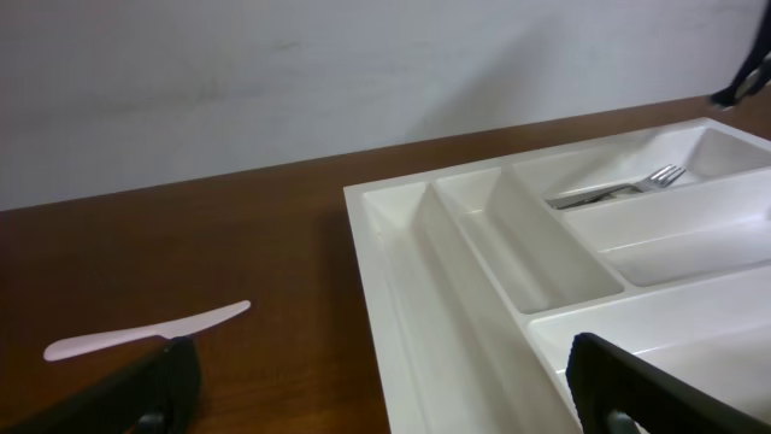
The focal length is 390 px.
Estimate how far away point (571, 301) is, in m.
0.309
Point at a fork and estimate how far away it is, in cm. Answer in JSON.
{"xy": [670, 172], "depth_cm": 45.4}
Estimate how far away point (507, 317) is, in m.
0.255
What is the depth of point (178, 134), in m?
0.579
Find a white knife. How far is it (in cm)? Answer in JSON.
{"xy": [70, 347], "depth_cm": 33.7}
